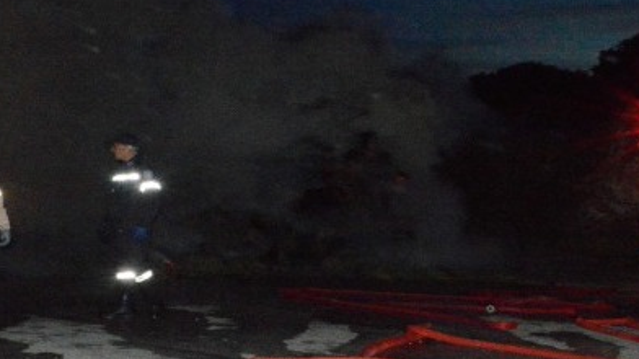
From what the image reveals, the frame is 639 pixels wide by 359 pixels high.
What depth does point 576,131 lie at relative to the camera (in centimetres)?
2562

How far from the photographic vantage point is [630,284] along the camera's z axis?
13933 millimetres

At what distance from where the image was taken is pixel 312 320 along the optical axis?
28.5 ft

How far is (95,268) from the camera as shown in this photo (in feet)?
41.2

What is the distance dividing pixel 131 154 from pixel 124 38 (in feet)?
23.6

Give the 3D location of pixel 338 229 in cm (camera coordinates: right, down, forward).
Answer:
(29, 77, 1468)

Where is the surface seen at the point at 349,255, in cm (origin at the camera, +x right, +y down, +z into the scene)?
(47, 117, 1455)

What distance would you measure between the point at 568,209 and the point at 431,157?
5.98 m

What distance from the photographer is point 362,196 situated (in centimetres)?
1481

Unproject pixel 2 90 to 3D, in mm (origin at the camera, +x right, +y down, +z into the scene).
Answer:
(-4649, -1302, 14336)

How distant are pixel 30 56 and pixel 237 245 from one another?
4.17 meters

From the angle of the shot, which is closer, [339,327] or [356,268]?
[339,327]

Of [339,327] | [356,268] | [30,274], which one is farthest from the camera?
[356,268]

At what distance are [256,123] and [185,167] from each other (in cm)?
128

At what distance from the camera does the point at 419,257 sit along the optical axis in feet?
48.9

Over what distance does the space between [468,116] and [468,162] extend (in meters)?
1.35

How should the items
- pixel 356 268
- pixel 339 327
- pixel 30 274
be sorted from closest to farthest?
pixel 339 327, pixel 30 274, pixel 356 268

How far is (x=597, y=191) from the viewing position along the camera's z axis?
21021mm

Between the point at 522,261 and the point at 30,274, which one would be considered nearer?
the point at 30,274

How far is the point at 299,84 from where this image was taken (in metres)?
15.1

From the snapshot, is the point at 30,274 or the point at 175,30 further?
the point at 175,30

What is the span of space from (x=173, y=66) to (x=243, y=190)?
2.30 m

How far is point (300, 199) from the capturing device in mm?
14485
